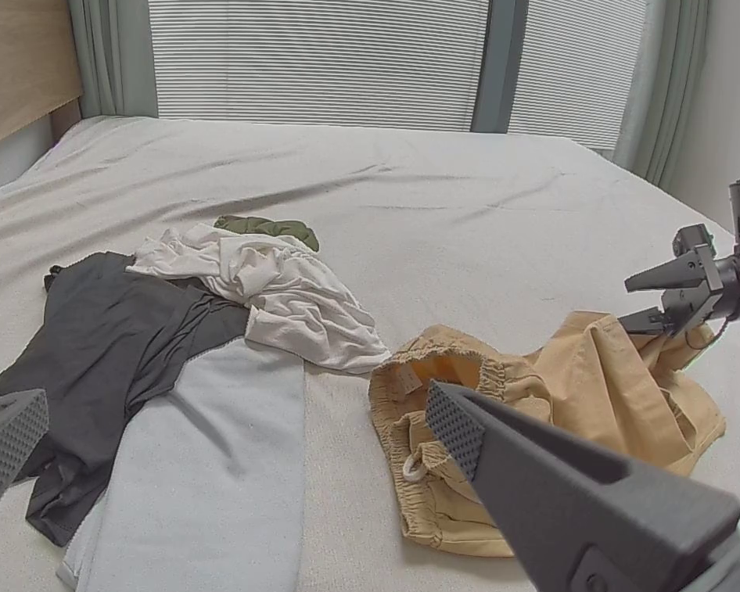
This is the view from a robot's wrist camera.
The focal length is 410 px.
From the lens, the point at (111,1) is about 33.1 inches away.
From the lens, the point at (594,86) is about 64.9 inches away.
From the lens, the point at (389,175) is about 38.6 inches away.
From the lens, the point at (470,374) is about 15.3 inches away.
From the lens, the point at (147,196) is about 26.9 inches away.
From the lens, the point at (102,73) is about 38.5 inches away.
